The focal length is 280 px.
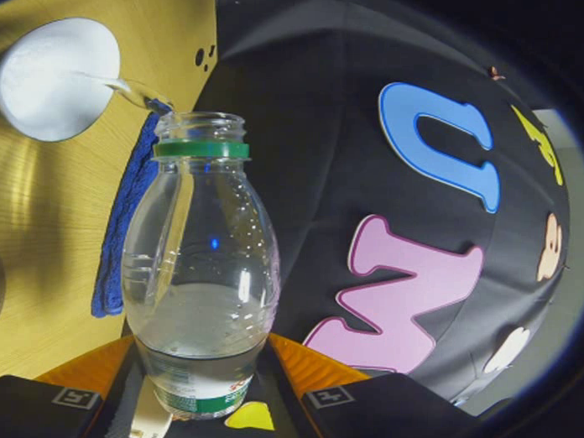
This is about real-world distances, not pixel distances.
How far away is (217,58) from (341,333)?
0.63m

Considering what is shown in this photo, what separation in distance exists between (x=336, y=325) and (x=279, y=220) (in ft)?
0.79

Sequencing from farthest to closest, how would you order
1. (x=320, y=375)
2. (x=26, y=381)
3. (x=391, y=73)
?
(x=391, y=73)
(x=320, y=375)
(x=26, y=381)

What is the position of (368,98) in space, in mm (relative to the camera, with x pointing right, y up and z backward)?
(170, 260, -465)

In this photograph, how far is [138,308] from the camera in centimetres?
7.9

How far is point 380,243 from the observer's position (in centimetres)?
45.8

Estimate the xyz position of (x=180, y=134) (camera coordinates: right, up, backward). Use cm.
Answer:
(-3.6, 3.4, -8.2)

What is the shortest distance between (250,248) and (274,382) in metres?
0.06

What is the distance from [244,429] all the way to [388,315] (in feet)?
1.45

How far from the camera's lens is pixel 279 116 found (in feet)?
1.60

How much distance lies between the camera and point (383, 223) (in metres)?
0.46

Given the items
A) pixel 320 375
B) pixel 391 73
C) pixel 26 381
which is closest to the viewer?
pixel 26 381

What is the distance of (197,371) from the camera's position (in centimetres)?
8.6

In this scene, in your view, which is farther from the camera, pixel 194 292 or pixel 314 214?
pixel 314 214

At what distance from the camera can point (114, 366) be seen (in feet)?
0.25

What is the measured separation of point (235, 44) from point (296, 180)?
323mm

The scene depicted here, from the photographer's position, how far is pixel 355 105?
18.56 inches

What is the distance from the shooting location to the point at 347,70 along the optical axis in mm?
441

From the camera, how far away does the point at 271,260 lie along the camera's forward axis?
0.317 feet

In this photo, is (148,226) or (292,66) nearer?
(148,226)

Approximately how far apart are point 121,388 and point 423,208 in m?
0.53

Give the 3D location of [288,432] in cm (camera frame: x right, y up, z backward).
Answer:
(0.8, -8.0, -6.5)

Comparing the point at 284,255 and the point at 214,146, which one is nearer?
the point at 214,146
